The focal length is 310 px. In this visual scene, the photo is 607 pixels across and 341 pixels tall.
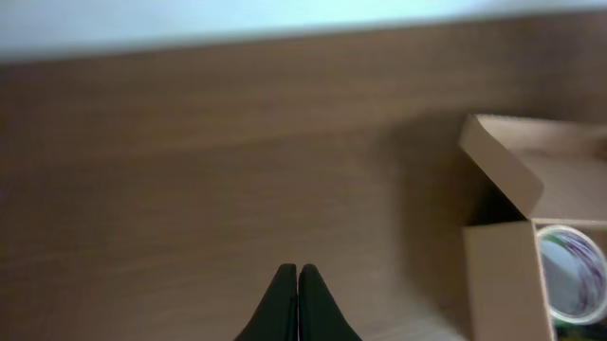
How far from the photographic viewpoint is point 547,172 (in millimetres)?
341

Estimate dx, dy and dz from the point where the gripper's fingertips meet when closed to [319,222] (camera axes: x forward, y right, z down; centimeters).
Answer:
(27.4, 1.8, 2.7)

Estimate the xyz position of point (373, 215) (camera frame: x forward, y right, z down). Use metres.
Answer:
(0.376, 0.084, 0.054)

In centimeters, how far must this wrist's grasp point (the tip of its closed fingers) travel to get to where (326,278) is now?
27.4

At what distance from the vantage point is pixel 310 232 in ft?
1.20

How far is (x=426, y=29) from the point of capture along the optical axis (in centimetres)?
45.7

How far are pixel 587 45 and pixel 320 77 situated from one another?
427 millimetres

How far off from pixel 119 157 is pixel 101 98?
86mm

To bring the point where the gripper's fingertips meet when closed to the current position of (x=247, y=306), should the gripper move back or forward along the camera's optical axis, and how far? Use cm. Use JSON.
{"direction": "forward", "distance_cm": 24.2}

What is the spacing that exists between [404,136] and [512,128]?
128mm

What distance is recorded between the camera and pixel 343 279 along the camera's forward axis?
1.160ft

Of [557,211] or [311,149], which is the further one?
[311,149]

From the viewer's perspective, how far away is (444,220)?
1.255 feet

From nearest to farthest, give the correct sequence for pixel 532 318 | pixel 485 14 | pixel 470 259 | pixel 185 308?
pixel 532 318
pixel 185 308
pixel 470 259
pixel 485 14

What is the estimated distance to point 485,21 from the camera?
47.1 cm

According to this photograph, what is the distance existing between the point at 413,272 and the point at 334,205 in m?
0.12

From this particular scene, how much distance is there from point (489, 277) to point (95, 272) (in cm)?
43.1

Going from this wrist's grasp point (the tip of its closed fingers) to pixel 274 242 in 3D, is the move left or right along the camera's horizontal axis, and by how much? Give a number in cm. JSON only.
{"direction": "left", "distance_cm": 3.4}

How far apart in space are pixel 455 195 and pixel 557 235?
108 mm

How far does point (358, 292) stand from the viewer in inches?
13.83

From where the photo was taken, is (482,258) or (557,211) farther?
(482,258)

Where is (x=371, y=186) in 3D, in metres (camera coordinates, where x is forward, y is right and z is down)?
(0.386, 0.083, 0.018)

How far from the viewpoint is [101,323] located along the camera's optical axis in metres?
0.32

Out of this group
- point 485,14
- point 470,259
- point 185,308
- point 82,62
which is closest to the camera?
point 185,308

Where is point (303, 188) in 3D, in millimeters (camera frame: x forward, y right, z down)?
(378, -2, 21)

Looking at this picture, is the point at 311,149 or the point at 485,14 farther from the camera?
the point at 485,14

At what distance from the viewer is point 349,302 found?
34.7cm
